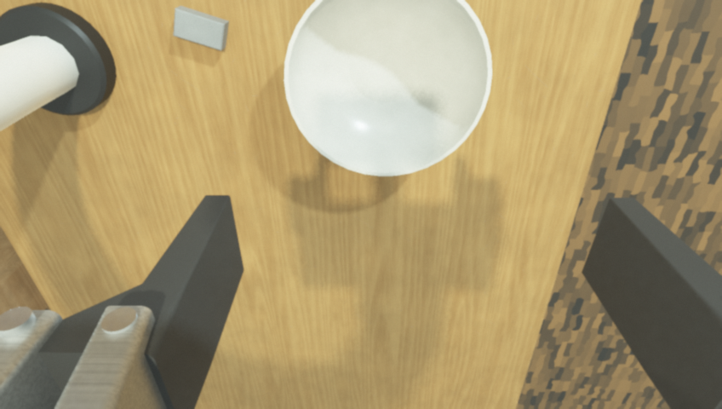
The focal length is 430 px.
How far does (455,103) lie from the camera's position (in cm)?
36.2

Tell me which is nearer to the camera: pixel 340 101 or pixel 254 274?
pixel 340 101

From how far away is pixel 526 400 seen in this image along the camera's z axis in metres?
2.173

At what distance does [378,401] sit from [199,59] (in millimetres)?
528

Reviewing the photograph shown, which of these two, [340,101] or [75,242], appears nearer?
[340,101]

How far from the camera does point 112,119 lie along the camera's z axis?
402 millimetres

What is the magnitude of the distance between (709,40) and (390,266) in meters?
1.306

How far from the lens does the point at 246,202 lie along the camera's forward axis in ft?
1.477

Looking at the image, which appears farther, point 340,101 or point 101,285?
point 101,285

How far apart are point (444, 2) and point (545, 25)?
96 millimetres

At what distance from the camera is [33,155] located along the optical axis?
1.394 ft

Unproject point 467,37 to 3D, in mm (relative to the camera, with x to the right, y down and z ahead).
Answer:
(81, -127, 326)

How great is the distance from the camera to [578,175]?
0.424 meters

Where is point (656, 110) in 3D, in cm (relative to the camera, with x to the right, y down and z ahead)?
(91.6, -29.1, 132.6)

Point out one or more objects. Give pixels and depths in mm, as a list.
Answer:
- block [200, 27]: 342 mm
- bowl [387, 81]: 373 mm

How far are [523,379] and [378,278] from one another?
0.924 ft

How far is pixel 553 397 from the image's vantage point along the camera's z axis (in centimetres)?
215.6

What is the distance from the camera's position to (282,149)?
41.5 centimetres
